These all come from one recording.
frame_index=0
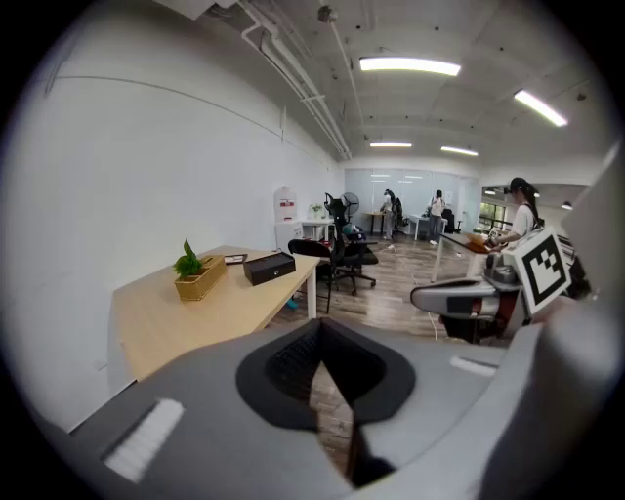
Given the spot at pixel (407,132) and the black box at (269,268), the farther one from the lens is the spot at pixel (407,132).
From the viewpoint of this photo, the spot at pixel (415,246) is 3.7 metres away.
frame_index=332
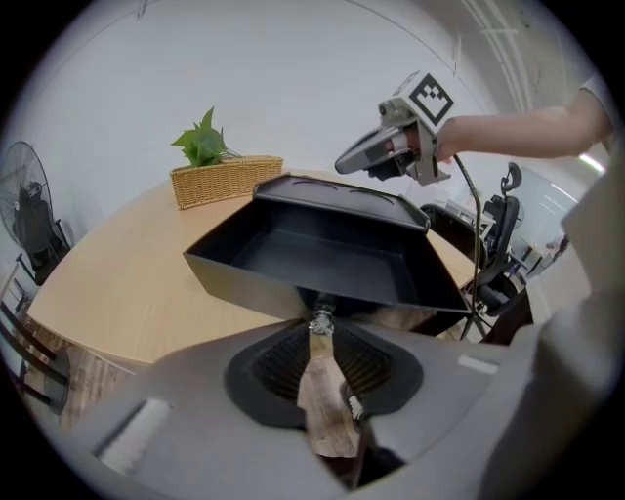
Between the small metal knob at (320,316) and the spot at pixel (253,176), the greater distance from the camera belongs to the spot at pixel (253,176).
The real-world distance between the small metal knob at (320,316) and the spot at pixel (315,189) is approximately 0.2 metres.
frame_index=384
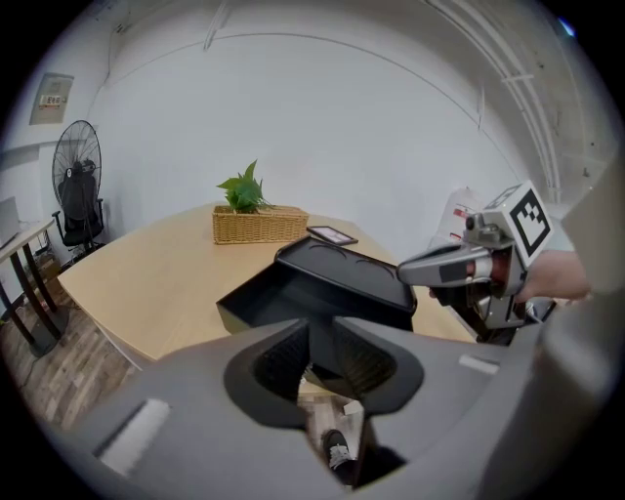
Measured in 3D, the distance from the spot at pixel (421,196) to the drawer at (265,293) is 1.4 metres.
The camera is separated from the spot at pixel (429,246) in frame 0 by 3.7 metres.
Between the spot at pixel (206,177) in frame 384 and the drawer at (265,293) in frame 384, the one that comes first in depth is the drawer at (265,293) in frame 384.
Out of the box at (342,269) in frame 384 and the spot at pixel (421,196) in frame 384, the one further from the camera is the spot at pixel (421,196) in frame 384.
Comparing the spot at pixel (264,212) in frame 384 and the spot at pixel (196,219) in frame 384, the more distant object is the spot at pixel (196,219) in frame 384.
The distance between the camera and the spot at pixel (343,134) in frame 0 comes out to 3.5 metres.
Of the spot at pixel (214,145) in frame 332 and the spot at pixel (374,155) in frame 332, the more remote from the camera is the spot at pixel (214,145) in frame 332.
